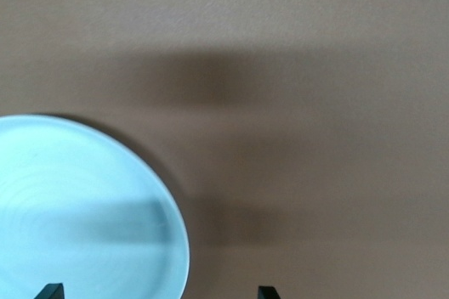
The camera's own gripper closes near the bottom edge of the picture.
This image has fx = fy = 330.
distance from fingertips to the plate at (27, 202)	123 mm
